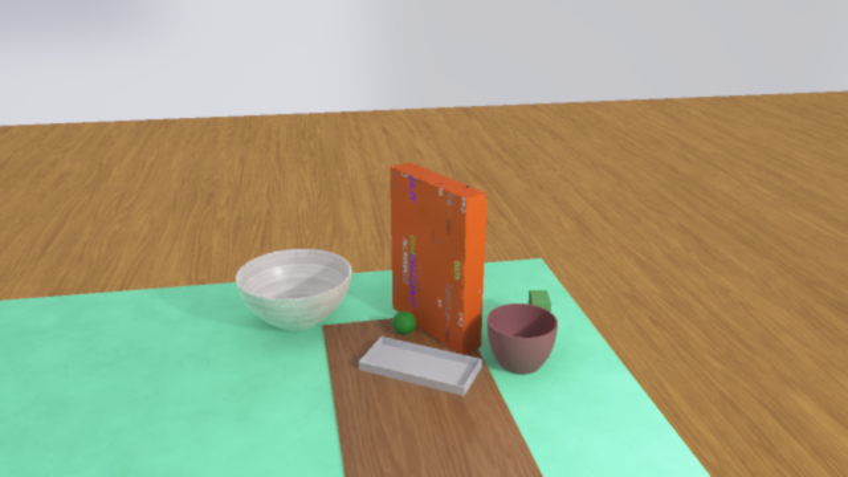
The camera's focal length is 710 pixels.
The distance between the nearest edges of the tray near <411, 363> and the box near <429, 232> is 17 mm.
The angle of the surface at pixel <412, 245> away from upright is 0 degrees.
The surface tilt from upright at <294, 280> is 36 degrees.
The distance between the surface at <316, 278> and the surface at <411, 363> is 238 mm.
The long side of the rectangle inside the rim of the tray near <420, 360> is 144 mm.
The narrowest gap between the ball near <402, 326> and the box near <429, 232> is 11 mm.
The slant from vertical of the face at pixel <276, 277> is 31 degrees.
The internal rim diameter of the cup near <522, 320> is 87 mm.
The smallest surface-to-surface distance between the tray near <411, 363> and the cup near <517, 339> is 16 mm.
